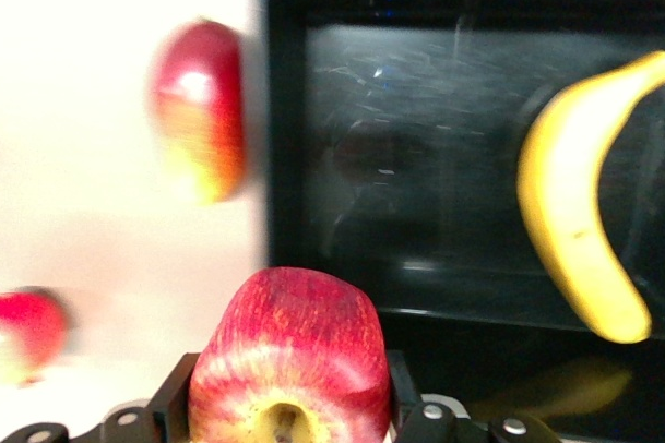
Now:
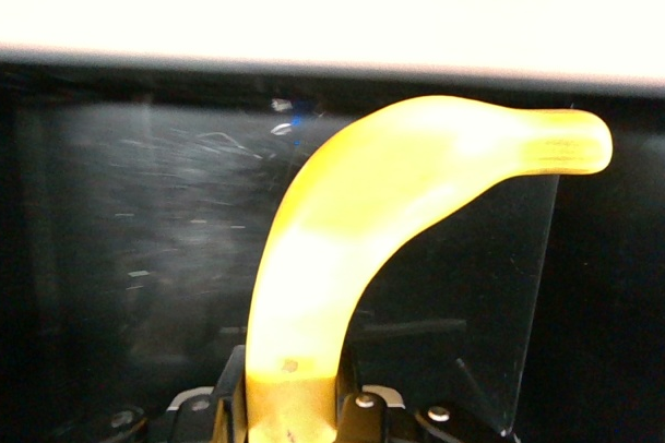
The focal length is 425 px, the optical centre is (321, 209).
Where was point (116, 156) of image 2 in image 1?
[389, 72]
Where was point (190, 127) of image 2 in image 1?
[457, 48]
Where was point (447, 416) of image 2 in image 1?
on the gripper
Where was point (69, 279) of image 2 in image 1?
[333, 175]
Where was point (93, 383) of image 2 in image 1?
[336, 263]
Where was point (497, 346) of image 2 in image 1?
out of view
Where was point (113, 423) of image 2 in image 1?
on the gripper
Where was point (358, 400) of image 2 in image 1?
on the gripper
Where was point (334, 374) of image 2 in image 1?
moved
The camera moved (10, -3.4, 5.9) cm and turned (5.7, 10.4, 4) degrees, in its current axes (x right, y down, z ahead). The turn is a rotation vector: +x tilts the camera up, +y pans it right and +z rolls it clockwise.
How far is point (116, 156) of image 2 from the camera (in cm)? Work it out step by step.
Match in image 1: (389, 72)
Lens distortion: small
Corrected for the turn = (389, 72) rotated by (-5.7, -10.4, -4) degrees = (303, 117)
Parallax in x = 303 - 116 = 187 px
Pixels from centre = 303 - 321 = -18 px
Depth = (focal length × move right - pixels from centre × move ahead) / parallax = (425 × 10 - (-18) × 5.9) / 187 = (4250 - (-106.2)) / 187 = 4356.2 / 187 = 23.3 cm
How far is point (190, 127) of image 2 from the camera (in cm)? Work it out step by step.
Match in image 1: (457, 48)
Lens distortion: small
Corrected for the turn = (457, 48) rotated by (-5.7, -10.4, -4) degrees = (364, 94)
Parallax in x = 364 - 190 = 174 px
Pixels from centre = 364 - 321 = 43 px
Depth = (focal length × move right - pixels from centre × move ahead) / parallax = (425 × 10 - 43 × 5.9) / 174 = (4250 - 253.7) / 174 = 3996.3 / 174 = 23.0 cm
